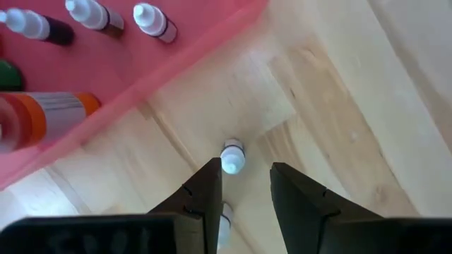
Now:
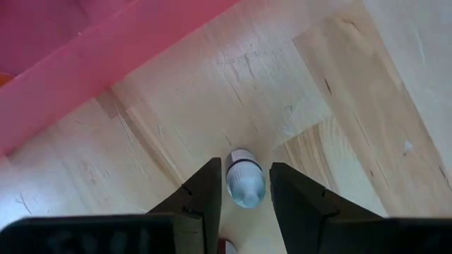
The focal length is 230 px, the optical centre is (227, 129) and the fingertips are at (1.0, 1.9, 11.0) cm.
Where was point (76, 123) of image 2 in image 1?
[123, 123]
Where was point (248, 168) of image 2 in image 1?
[235, 150]
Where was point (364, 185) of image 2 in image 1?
[323, 165]
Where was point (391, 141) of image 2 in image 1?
[341, 132]
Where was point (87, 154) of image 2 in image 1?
[130, 144]
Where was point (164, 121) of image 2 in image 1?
[180, 120]
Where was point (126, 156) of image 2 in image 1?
[156, 145]
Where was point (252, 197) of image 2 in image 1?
[235, 166]
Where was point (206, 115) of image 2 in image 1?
[208, 115]
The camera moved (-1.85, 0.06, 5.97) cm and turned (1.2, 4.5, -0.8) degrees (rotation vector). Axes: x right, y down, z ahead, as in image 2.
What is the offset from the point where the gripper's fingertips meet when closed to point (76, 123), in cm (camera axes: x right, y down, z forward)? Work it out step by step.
In image 1: (123, 123)
Lens distortion: small
Without the rotation = (123, 123) rotated by (-1.2, -4.5, 0.8) degrees = (101, 126)
Parallax in x = 101 - 76 = 25 px
Pixels from centre = 101 - 227 = -126 px
Depth = (focal length · move right - pixels from centre · move ahead) / parallax = (230 · (-1.85) - (-126) · 5.97) / 25 = (-425.5 - (-752.22)) / 25 = 326.72 / 25 = 13.1 cm
Right of the camera ≈ -8.8 cm
Down from the camera ≈ -0.3 cm
From the fingertips = (right, down, depth) - fingertips = (-8.8, -0.3, 13.1) - (1.0, 1.9, 11.0) = (-9.8, -2.2, 2.1) cm
Between the fingers? no
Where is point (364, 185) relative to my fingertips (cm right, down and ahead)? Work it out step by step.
In image 1: (323, 165)
Lens distortion: small
Without the rotation = (323, 165) rotated by (-1.2, -4.5, 0.8) degrees = (302, 170)
Parallax in x = 302 - 364 = -62 px
Pixels from centre = 302 - 227 = 75 px
Depth = (focal length · move right - pixels from centre · move ahead) / parallax = (230 · (-1.85) - 75 · 5.97) / (-62) = (-425.5 - 447.75) / (-62) = -873.25 / (-62) = 14.1 cm
Right of the camera = (x - centre x) · depth / focal length = (364 - 227) · 14.1 / 230 = 8.4 cm
Down from the camera = (y - centre y) · depth / focal length = (185 - 129) · 14.1 / 230 = 3.4 cm
From the fingertips = (right, down, depth) - fingertips = (8.4, 3.4, 14.1) - (1.0, 1.9, 11.0) = (7.4, 1.5, 3.1) cm
Between the fingers? no
